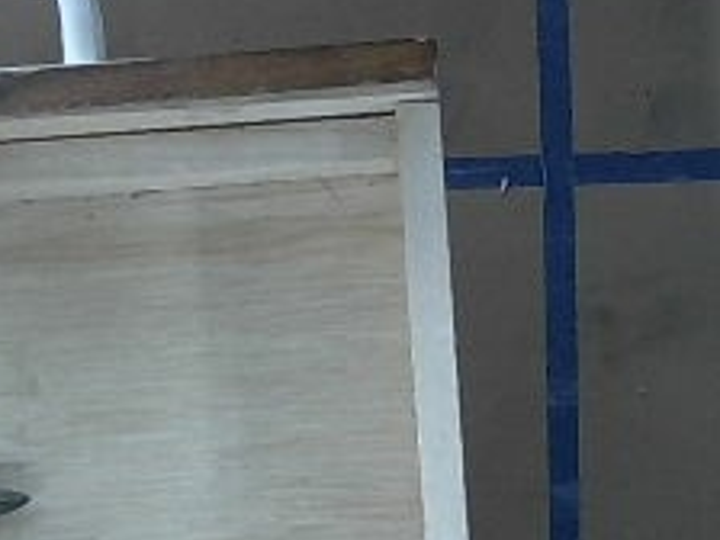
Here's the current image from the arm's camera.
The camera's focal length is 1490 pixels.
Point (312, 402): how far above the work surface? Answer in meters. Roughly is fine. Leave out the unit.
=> 0.11
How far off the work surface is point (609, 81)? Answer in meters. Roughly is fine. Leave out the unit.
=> 0.00
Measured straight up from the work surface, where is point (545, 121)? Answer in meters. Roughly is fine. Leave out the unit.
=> 0.00
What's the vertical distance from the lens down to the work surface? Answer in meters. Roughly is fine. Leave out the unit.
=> 0.47
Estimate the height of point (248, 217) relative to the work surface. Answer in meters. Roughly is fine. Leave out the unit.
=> 0.11
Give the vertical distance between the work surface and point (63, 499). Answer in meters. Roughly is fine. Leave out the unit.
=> 0.12
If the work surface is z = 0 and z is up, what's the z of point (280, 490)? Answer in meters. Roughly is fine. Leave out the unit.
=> 0.12
